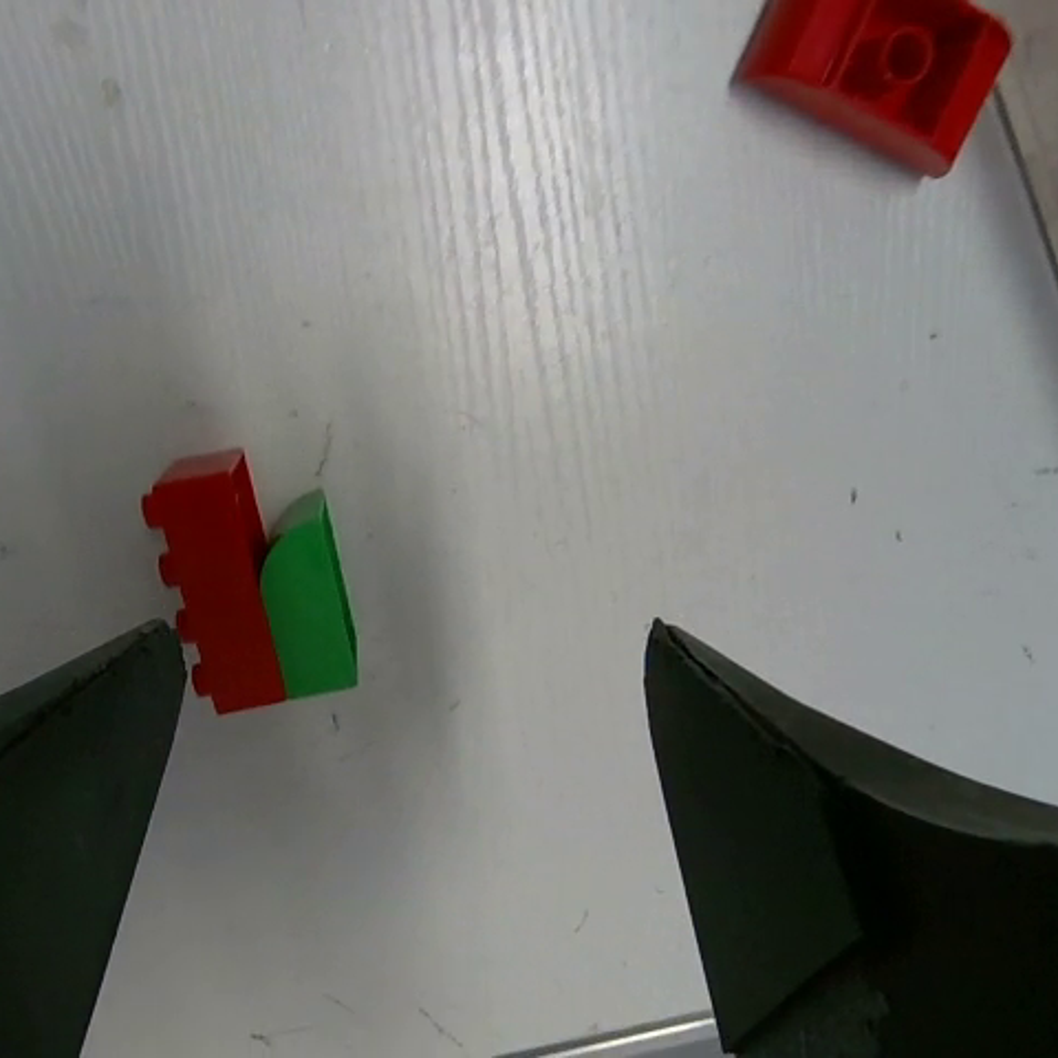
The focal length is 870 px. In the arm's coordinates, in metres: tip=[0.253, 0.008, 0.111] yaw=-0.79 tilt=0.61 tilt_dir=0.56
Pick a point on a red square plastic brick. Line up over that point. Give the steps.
Red square plastic brick: pixel (895, 71)
Where the gripper would land: (372, 493)
Offset right in the image ≈ 0.132 m
Offset up in the image ≈ 0.110 m
Image right, in the arm's axes = (cos(yaw), sin(yaw)) = (cos(-0.79), sin(-0.79)) = (0.704, -0.710)
Image up, in the arm's axes = (-sin(yaw), cos(yaw)) = (0.710, 0.704)
Move = offset right × image right + offset up × image up = 0.132 × (0.704, -0.710) + 0.110 × (0.710, 0.704) = (0.171, -0.016) m
New position = tip + move = (0.253, 0.008) + (0.171, -0.016) = (0.424, -0.008) m
Length of the move = √(0.171² + (-0.016)²) = 0.172 m
Lined up already (within 0.02 m)? 0.172 ≥ 0.02, so no
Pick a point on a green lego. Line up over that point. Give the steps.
Green lego: pixel (303, 583)
Where the gripper would land: (372, 493)
Offset right in the image ≈ -0.020 m
Offset up in the image ≈ -0.015 m
Image right, in the arm's axes = (cos(yaw), sin(yaw)) = (cos(-0.79), sin(-0.79)) = (0.704, -0.710)
Image up, in the arm's axes = (-sin(yaw), cos(yaw)) = (0.710, 0.704)
Move = offset right × image right + offset up × image up = -0.020 × (0.704, -0.710) + (-0.015) × (0.710, 0.704) = (-0.025, 0.004) m
New position = tip + move = (0.253, 0.008) + (-0.025, 0.004) = (0.228, 0.012) m
Length of the move = √((-0.025)² + 0.004²) = 0.025 m
Lined up already (within 0.02 m)? 0.025 ≥ 0.02, so no
